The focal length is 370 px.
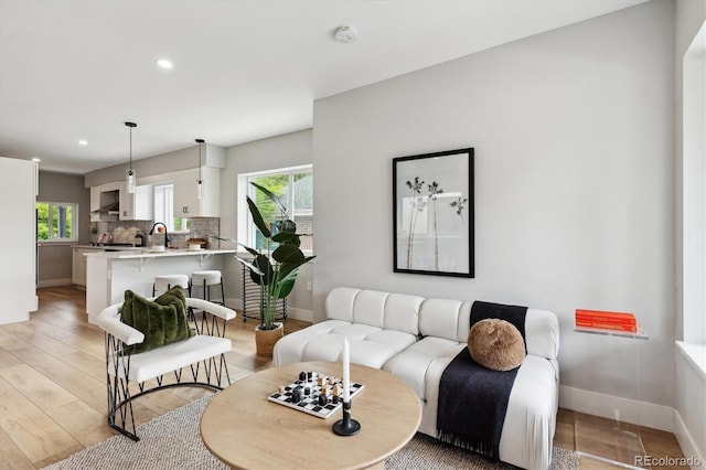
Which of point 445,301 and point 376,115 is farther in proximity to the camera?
point 376,115

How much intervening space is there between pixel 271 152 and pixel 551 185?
153 inches

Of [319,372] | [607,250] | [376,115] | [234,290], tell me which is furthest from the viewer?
[234,290]

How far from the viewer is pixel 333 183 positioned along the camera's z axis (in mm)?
3707

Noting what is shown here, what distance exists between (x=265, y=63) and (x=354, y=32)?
34.8 inches

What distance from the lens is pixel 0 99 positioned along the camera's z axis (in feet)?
12.5

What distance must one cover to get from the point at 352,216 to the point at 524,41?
6.45ft

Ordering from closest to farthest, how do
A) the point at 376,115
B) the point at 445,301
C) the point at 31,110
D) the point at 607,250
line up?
the point at 607,250 → the point at 445,301 → the point at 376,115 → the point at 31,110

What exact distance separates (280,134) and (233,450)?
454cm

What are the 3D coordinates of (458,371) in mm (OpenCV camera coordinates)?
(593, 767, 2078)

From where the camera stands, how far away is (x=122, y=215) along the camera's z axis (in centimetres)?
710

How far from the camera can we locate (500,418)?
6.01 feet

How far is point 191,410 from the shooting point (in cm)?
249

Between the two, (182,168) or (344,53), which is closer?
(344,53)

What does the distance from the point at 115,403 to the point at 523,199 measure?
3.08m

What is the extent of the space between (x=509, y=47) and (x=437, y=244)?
1.57 metres

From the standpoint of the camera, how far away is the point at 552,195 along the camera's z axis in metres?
2.56

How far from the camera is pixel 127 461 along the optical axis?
195 cm

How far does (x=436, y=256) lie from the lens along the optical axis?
304 cm

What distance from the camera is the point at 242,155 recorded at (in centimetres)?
576

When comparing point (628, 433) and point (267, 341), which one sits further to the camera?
point (267, 341)

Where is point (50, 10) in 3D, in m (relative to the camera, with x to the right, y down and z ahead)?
(-1.89, -1.40, 2.30)

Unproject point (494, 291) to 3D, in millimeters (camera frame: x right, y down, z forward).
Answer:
(1069, 429, 2785)
